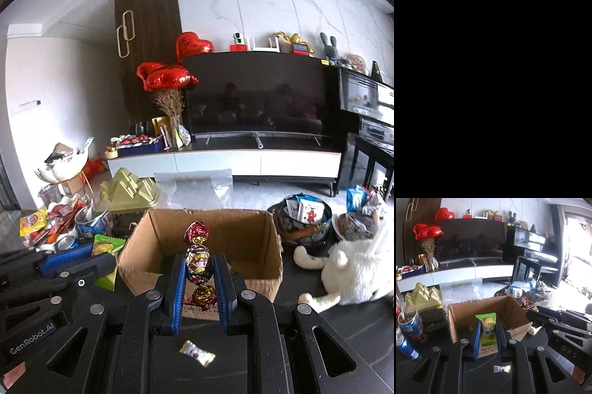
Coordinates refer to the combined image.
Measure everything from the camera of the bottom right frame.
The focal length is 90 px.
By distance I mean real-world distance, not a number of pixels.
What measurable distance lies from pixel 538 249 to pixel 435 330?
221.5 cm

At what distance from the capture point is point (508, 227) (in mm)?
1357

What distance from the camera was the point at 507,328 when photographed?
0.396 meters

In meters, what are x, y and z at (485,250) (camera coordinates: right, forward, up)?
(-0.136, 1.482, 0.792)

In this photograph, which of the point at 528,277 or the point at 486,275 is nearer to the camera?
the point at 486,275

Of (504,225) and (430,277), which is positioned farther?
(504,225)

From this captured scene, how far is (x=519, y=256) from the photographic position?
1.392m

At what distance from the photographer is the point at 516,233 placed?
1329 mm

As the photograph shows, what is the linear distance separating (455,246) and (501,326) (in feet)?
4.991

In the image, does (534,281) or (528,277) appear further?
(528,277)

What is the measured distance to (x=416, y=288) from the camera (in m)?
0.294

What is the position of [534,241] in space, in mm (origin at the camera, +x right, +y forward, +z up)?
(866, 1555, 1151)

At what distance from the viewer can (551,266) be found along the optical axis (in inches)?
68.28

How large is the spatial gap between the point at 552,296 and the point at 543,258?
1519mm

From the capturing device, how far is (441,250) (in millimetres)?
1161

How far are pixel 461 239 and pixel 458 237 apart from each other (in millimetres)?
65

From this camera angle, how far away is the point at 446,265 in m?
1.240
